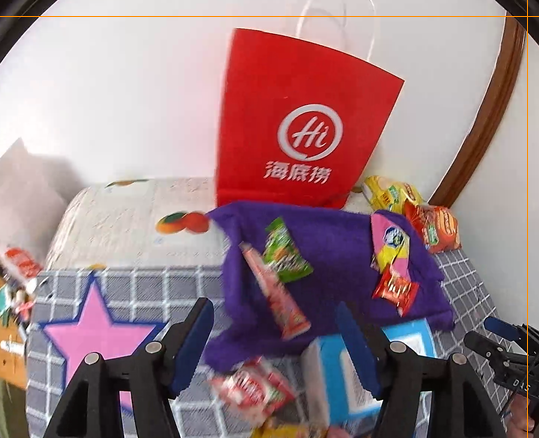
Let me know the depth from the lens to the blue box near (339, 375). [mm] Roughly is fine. 160 millimeters
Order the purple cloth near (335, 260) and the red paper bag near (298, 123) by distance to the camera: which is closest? the red paper bag
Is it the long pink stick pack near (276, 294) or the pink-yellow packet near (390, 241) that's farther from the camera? the pink-yellow packet
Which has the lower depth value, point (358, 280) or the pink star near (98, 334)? the pink star near (98, 334)
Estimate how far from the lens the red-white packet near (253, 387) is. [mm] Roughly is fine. 172 millimeters
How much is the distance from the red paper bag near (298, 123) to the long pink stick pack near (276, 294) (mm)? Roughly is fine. 206 millimeters
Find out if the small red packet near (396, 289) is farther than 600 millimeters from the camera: no
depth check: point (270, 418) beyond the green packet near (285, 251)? no
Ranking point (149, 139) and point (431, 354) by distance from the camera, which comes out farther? point (149, 139)
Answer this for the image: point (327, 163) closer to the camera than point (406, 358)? no
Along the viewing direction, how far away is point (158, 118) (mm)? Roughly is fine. 324 millimeters
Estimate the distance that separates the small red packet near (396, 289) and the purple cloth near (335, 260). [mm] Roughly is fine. 104 millimeters
